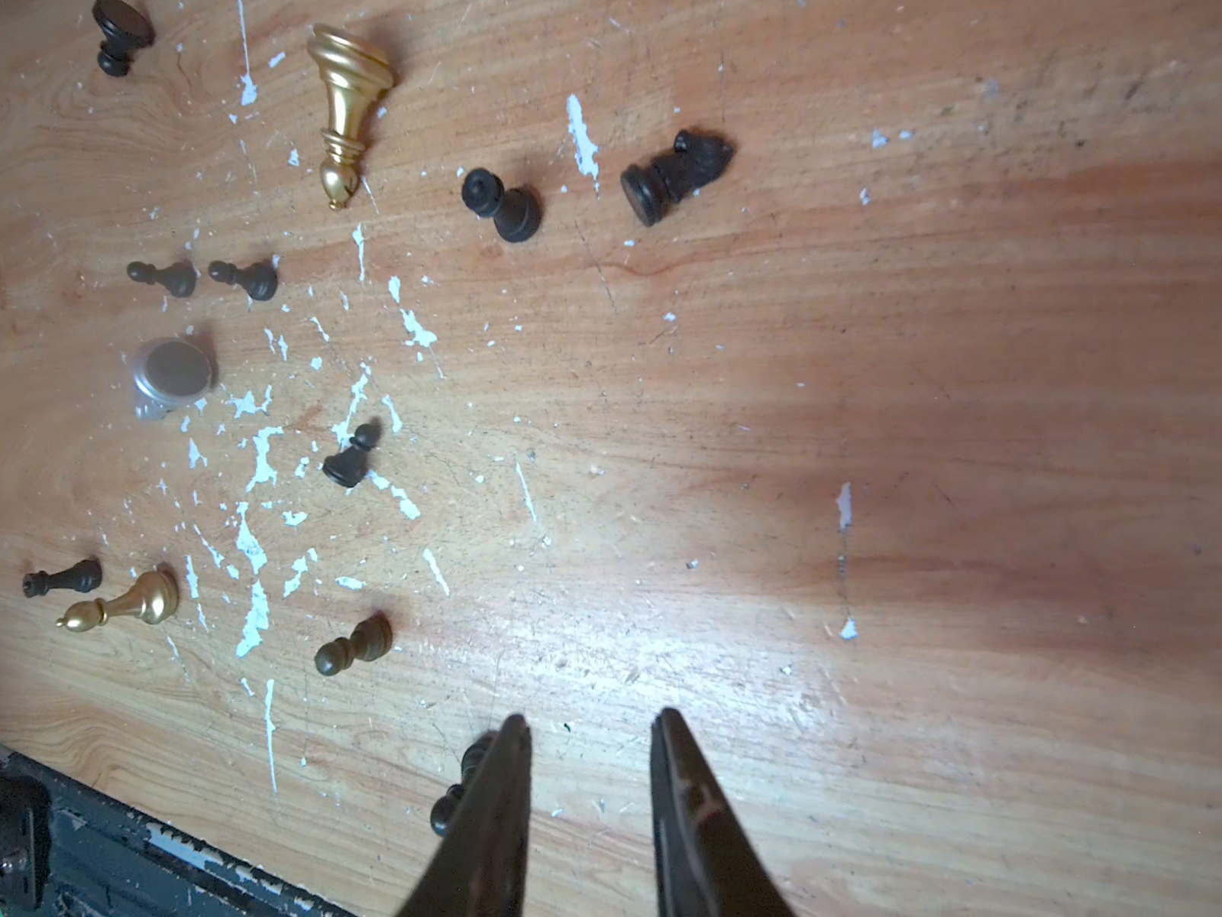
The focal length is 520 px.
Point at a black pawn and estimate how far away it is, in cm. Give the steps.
Location: (515, 215)
Edge pixels: (469, 172), (535, 231)
Apparent size = sqrt((535 - 469)^2 + (231 - 172)^2) = 89 px
Real size: about 2.7 cm
Distance from the camera = focal length * real size / apparent size = 520 * 2.7 / 89 = 15.8 cm
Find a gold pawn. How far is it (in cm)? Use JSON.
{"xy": [149, 603], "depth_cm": 25.9}
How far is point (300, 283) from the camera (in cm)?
22.8
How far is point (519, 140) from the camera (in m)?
0.186
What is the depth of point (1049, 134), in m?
0.129
